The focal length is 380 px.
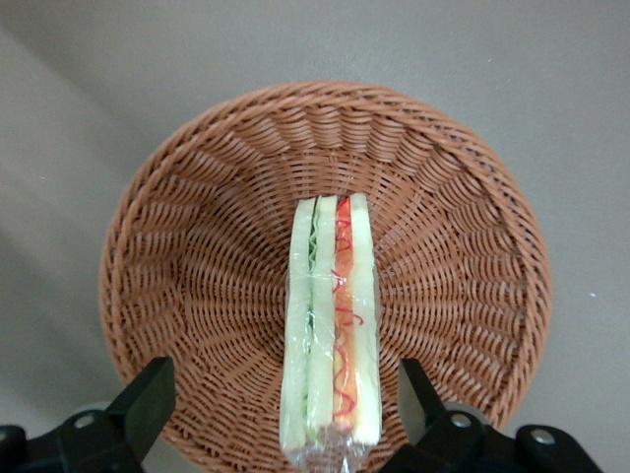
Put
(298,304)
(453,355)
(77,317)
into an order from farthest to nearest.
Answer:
(77,317) → (453,355) → (298,304)

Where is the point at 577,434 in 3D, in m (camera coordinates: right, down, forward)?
(0.220, 0.163, 0.322)

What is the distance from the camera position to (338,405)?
0.185m

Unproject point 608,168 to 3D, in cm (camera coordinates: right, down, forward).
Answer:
(21.0, -5.3, 27.4)

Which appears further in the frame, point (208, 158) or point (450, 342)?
point (450, 342)

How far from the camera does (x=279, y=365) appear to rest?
30.0cm

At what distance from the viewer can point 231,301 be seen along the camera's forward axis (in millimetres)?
291

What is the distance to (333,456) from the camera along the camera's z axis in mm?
182

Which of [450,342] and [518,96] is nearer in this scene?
[518,96]

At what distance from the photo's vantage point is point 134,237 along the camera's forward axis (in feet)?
0.822

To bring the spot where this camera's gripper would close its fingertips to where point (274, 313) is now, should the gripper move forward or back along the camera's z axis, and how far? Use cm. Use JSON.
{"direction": "forward", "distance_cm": 12.7}

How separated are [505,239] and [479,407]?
121 millimetres

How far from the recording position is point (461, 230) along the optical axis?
272 millimetres

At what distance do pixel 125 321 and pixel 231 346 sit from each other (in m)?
0.079

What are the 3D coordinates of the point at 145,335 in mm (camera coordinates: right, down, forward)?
(-124, 67, 273)

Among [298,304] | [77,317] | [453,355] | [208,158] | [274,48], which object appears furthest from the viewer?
[77,317]

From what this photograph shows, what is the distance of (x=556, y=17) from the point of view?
0.833ft

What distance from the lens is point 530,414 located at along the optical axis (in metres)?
0.320

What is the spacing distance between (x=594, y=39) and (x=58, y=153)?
0.388 metres

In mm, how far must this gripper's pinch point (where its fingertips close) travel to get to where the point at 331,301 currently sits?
57

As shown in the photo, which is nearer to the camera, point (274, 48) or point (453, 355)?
point (274, 48)

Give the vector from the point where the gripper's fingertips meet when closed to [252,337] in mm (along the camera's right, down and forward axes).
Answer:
(-38, 22, 132)

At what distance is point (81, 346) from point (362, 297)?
25.6cm

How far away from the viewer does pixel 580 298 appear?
11.66 inches

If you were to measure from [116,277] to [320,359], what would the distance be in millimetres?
147

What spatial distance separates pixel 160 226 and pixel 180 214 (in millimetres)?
15

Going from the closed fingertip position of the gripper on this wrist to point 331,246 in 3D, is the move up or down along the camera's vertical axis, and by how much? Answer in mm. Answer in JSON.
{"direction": "up", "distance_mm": 49}
